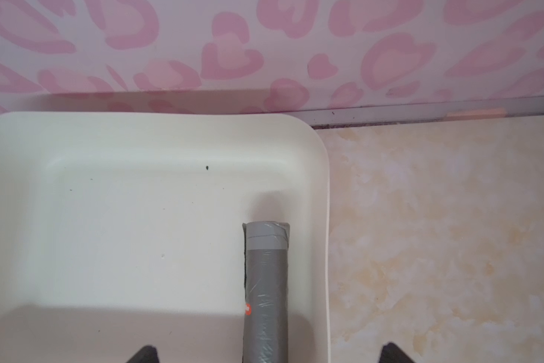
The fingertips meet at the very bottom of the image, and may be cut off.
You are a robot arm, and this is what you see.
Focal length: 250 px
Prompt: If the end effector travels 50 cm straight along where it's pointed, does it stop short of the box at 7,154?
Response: No.

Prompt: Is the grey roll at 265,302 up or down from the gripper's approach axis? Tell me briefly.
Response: Shift down.

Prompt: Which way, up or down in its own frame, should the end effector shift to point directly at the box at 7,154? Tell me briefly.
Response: Go up.

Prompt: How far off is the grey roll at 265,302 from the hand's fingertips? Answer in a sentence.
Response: Distance from the claw tips to the grey roll at 265,302 is estimated at 15.1 cm.

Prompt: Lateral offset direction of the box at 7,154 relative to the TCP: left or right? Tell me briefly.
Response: Measured against the claw, the box at 7,154 lies left.

